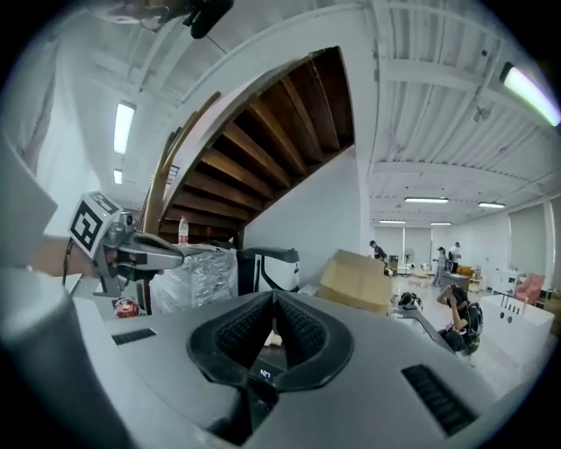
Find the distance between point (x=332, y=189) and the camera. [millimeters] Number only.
1642
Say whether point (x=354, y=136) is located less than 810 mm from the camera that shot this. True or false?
false
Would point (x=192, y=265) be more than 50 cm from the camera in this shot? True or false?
true
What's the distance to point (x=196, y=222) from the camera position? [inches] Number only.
61.3
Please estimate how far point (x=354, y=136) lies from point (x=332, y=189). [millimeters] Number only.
708
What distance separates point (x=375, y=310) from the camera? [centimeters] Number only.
72.6
